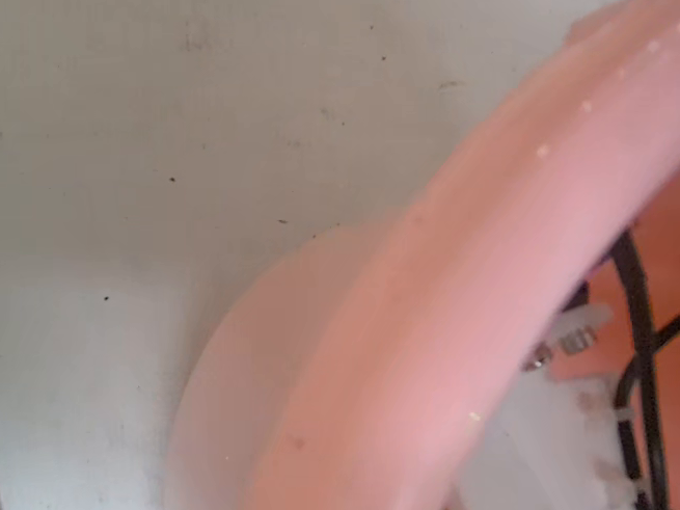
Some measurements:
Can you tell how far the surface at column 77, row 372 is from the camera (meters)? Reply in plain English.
Relative to the camera, the surface at column 77, row 372 sits at a depth of 0.23m.
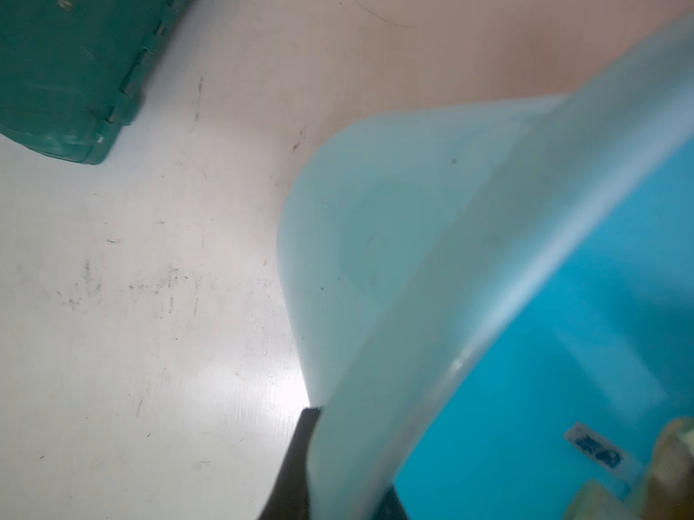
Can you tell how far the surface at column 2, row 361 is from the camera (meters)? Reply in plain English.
Relative to the camera, the surface at column 2, row 361 sits at a depth of 0.24m.
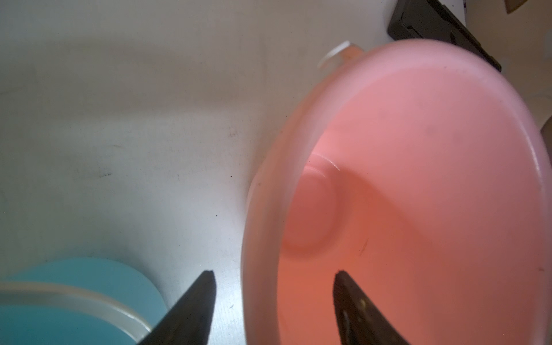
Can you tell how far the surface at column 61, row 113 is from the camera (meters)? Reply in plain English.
Relative to the camera, the surface at column 61, row 113 sits at a depth of 0.20m.
